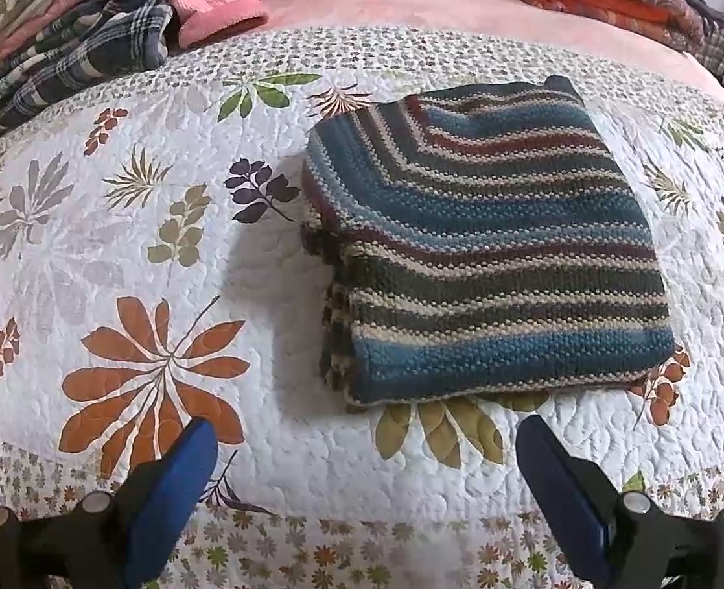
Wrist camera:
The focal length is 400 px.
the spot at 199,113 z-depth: 16.2 inches
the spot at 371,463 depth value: 9.0 inches
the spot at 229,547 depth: 7.8 inches
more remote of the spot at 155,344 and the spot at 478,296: the spot at 155,344
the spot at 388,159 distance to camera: 10.2 inches
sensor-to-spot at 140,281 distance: 11.6 inches
